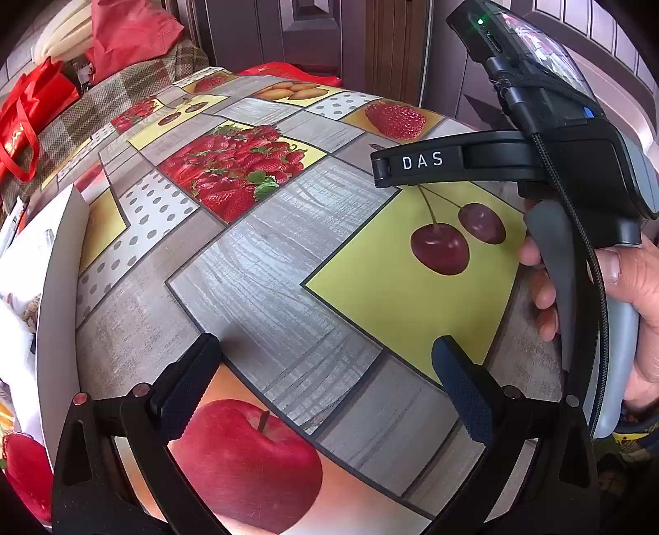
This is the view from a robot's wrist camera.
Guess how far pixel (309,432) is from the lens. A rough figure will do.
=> 0.09 m
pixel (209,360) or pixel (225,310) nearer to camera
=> pixel (209,360)
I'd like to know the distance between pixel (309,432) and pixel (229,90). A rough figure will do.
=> 0.47 m
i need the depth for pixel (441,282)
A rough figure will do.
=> 0.13 m
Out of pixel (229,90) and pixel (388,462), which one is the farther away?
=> pixel (229,90)
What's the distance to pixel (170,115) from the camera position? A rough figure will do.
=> 0.30 m
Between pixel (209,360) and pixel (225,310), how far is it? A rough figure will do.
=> 0.03 m
